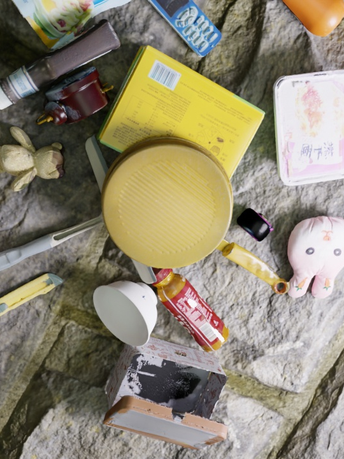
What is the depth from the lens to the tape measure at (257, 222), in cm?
97.1
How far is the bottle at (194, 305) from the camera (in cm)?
98.3
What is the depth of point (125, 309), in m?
0.918
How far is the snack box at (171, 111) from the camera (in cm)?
89.4
